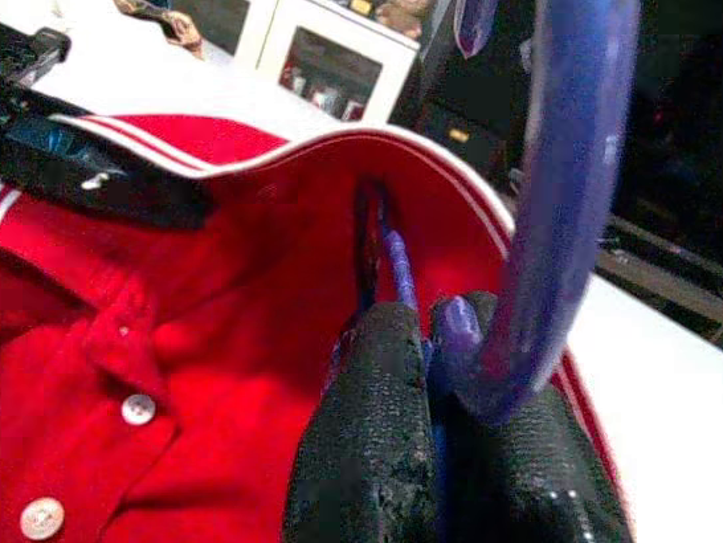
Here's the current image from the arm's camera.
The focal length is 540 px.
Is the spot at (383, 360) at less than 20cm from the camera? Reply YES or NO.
YES
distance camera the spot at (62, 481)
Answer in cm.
The camera is 16.8cm from the spot at (62, 481).
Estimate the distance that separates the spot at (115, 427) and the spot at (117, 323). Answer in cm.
~3.9cm
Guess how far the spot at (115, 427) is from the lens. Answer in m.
I'd estimate 0.186m.
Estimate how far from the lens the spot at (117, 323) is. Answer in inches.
The camera is 8.1in from the spot at (117, 323).
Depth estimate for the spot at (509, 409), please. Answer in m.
Somewhere near 0.061m.
